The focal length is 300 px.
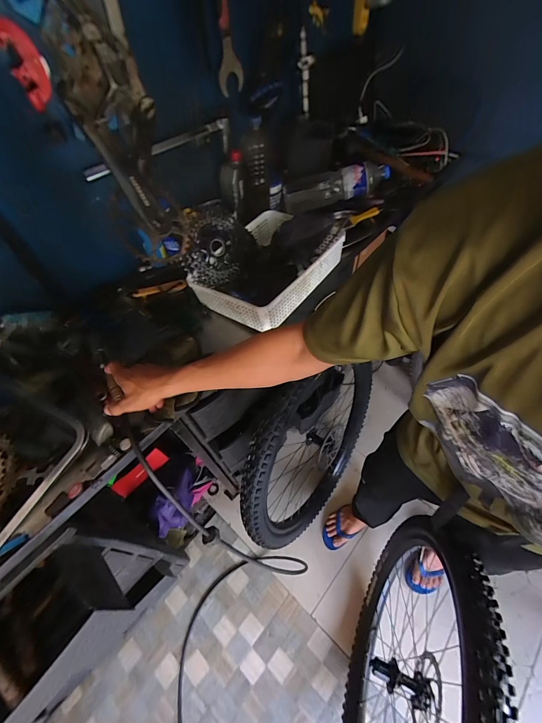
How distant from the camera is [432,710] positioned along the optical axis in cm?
65.4

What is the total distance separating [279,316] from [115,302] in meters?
0.426

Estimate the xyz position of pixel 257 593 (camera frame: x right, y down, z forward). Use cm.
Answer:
(-4.8, 84.6, 109.9)

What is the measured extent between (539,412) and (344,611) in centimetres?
120.1

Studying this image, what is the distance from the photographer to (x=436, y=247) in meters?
0.216

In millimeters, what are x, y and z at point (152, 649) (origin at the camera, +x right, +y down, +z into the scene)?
(-404, 980, 1030)

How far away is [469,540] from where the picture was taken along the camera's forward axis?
59.3 centimetres

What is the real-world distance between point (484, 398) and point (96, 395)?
621 millimetres

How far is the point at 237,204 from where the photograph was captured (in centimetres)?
88.4

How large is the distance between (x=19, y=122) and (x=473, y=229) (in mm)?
706

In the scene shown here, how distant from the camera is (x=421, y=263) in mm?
225

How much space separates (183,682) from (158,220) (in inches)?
53.84

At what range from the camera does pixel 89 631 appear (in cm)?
52.0

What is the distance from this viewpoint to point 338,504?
4.045 ft

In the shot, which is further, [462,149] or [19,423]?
[462,149]

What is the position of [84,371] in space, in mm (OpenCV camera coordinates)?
(-384, 21, 622)

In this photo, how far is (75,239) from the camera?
0.678 m

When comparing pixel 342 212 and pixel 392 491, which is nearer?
pixel 392 491

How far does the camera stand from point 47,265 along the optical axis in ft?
2.160

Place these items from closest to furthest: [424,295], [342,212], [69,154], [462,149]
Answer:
[424,295]
[69,154]
[342,212]
[462,149]

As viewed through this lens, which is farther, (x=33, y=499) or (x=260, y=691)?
(x=260, y=691)

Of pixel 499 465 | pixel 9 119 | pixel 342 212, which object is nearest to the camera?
pixel 499 465

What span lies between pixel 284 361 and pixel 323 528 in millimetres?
1004
